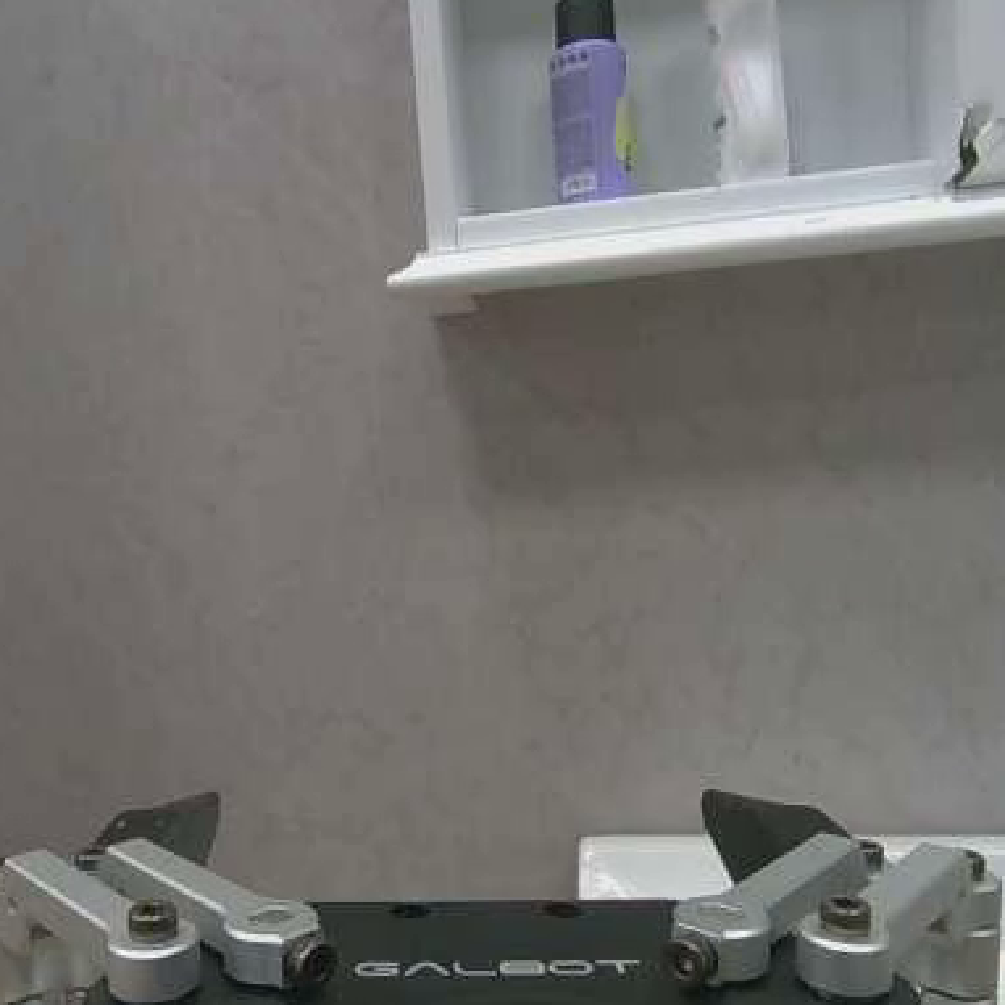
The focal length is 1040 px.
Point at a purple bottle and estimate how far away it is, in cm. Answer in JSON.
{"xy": [590, 67], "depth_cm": 58.1}
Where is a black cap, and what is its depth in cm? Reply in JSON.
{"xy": [590, 9], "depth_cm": 58.3}
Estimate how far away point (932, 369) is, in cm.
62.7
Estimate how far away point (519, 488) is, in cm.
69.4
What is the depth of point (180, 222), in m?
0.72
